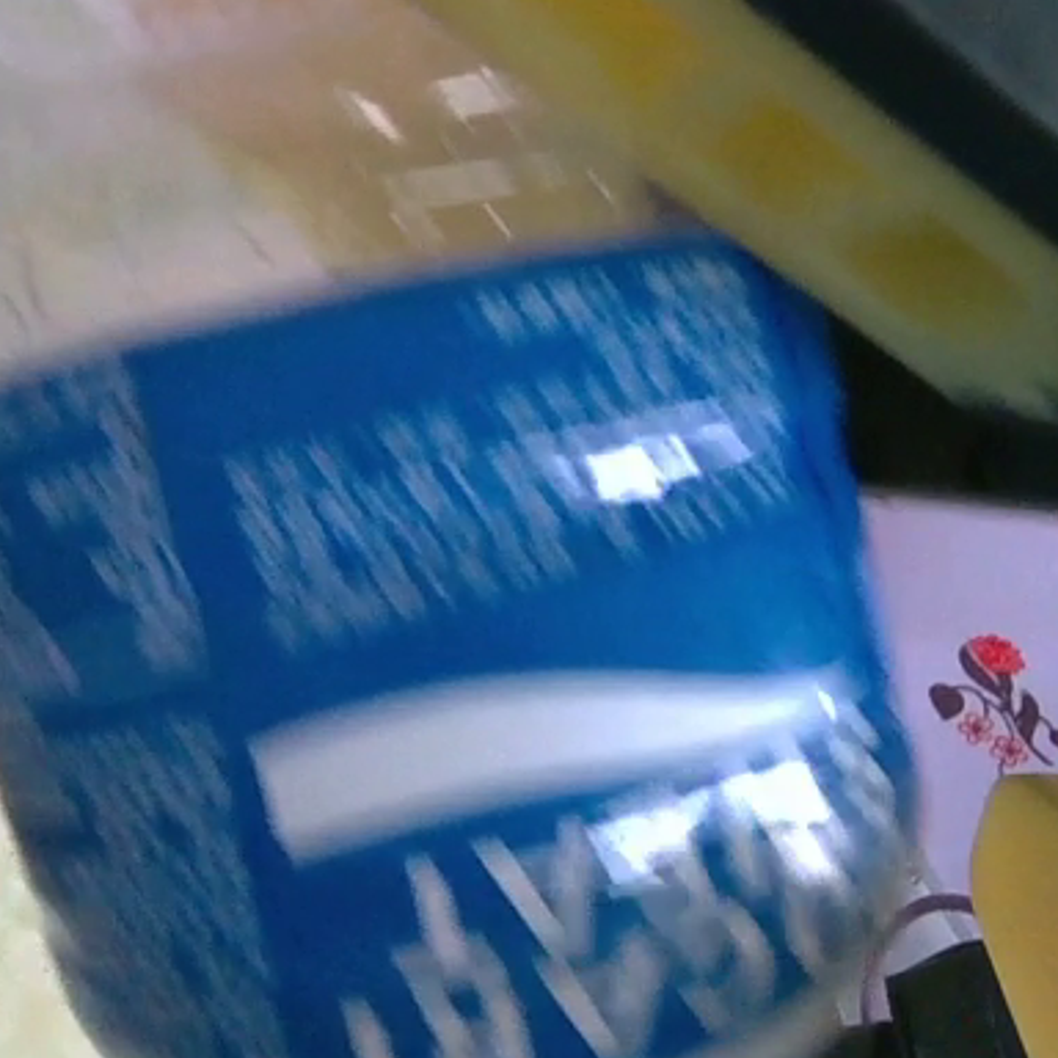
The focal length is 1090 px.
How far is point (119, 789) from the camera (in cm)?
6.3
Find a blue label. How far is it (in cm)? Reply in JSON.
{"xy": [417, 629], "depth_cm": 5.8}
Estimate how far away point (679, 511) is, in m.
0.06
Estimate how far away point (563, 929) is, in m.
0.06
